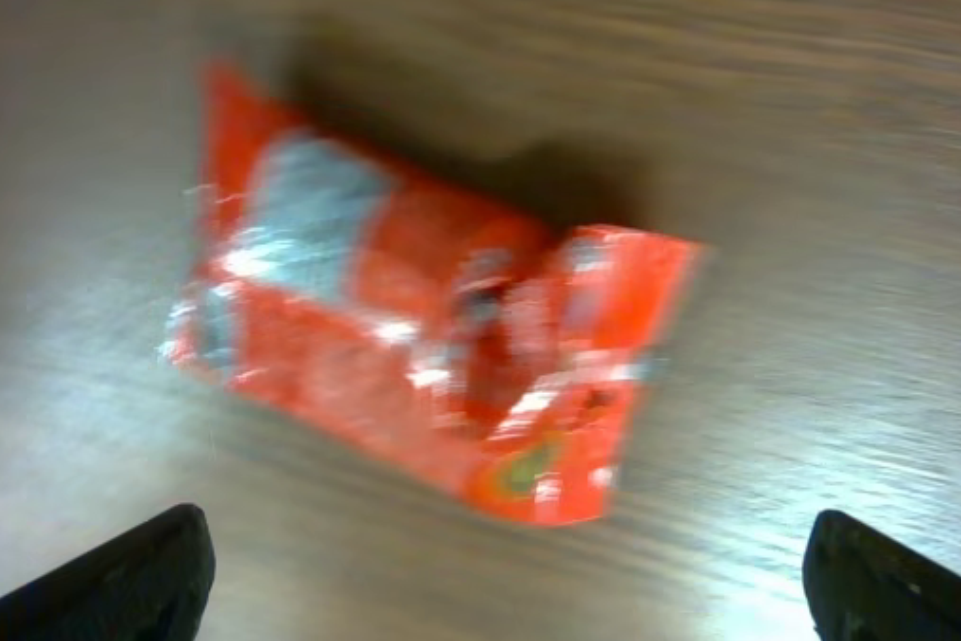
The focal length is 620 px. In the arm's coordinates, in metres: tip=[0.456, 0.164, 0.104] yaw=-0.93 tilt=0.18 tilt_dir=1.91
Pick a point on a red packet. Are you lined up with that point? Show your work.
Red packet: pixel (391, 310)
Where the gripper would land: (555, 351)
Gap right in the image ~ -0.043 m
Gap up in the image ~ 0.009 m
Image right, in the arm's axes = (cos(yaw), sin(yaw)) = (cos(-0.93), sin(-0.93)) = (0.598, -0.802)
Image up, in the arm's axes = (-sin(yaw), cos(yaw)) = (0.802, 0.598)
Move = gap right * image right + gap up * image up = -0.043 * (0.598, -0.802) + 0.009 * (0.802, 0.598) = (-0.018, 0.040) m
Target = tip + move = (0.456, 0.164) + (-0.018, 0.040) = (0.438, 0.204) m
Distance to move = sqrt((-0.018)**2 + 0.040**2) = 0.044 m
Lined up (within 0.02 m)? 0.044 >= 0.02, so no
